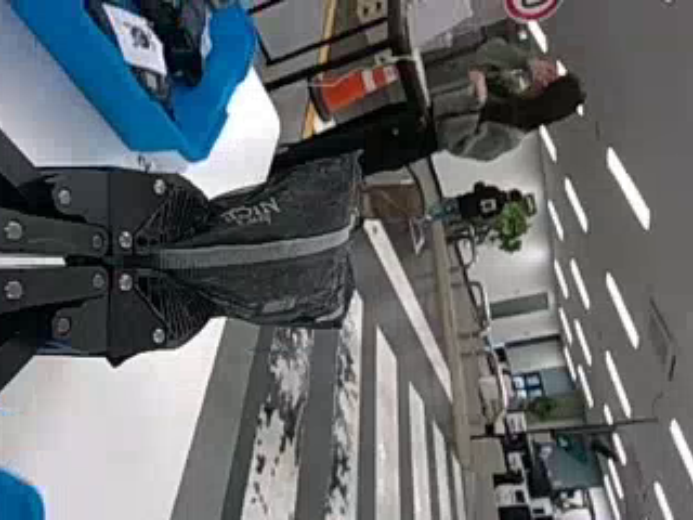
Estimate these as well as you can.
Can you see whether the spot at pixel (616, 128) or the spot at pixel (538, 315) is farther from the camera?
The spot at pixel (538, 315).
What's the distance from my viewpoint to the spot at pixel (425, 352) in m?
5.32 m.
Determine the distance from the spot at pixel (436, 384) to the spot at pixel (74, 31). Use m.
5.53 m.
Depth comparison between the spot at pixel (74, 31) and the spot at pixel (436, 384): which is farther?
The spot at pixel (436, 384).
